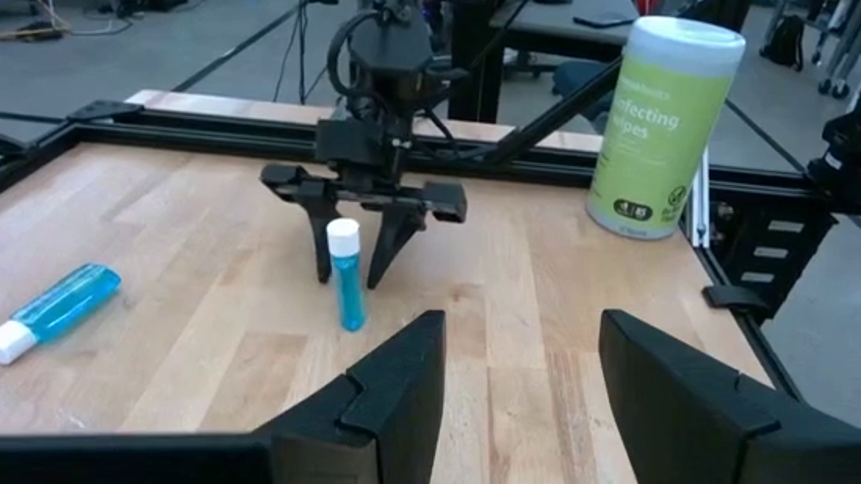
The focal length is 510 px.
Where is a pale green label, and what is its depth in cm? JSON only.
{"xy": [667, 101], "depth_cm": 48.2}
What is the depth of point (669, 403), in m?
0.075
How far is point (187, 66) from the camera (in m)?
3.278
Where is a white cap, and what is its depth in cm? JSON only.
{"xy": [10, 340], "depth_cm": 34.3}
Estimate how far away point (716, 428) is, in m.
0.063
